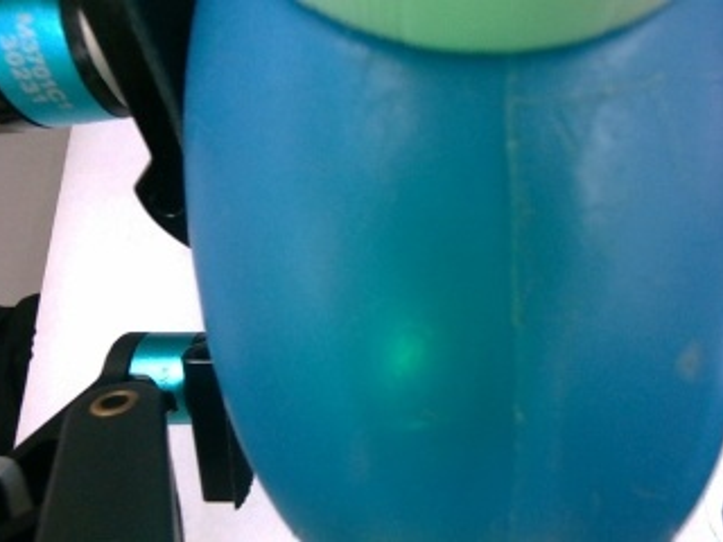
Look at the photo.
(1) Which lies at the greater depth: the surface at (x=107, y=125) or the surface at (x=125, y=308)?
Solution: The surface at (x=107, y=125)
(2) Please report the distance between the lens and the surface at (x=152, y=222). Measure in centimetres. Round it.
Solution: 28 centimeters
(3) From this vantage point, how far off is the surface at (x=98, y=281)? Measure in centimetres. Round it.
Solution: 27 centimeters
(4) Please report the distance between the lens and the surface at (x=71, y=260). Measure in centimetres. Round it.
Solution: 28 centimeters
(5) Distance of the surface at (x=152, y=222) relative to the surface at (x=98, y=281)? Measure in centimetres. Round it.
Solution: 4 centimeters
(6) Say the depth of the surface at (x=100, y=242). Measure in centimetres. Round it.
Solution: 28 centimeters
